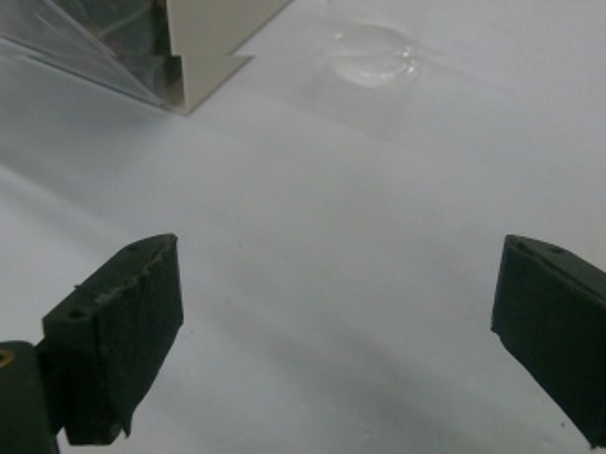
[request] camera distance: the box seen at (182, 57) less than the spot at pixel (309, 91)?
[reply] Yes
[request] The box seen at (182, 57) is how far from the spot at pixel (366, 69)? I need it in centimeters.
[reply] Around 9.7 cm.
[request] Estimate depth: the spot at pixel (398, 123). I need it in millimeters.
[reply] About 197 mm.
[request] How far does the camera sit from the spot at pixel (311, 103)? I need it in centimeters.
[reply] It's roughly 20.4 cm from the lens.
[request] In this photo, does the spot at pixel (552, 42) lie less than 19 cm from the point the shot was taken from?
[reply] No
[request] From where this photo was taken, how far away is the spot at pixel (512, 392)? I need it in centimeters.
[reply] It's about 12.8 cm away.
